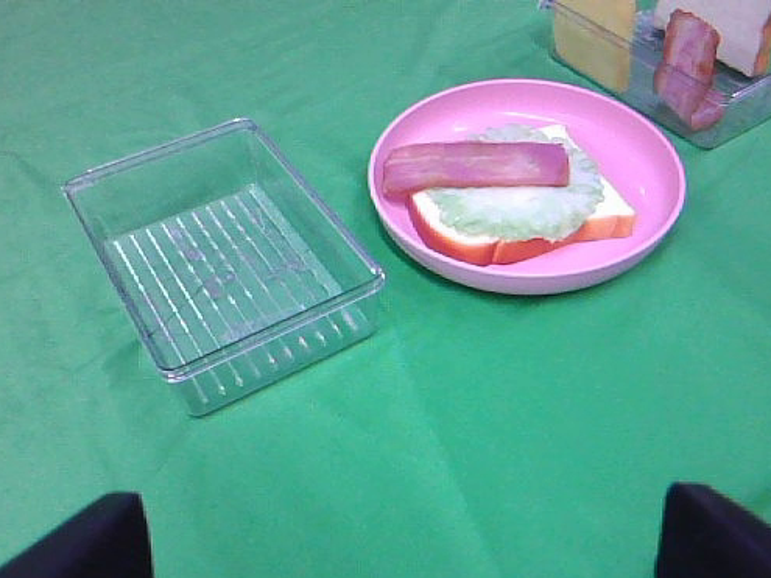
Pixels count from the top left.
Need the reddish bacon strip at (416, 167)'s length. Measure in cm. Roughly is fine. 12 cm
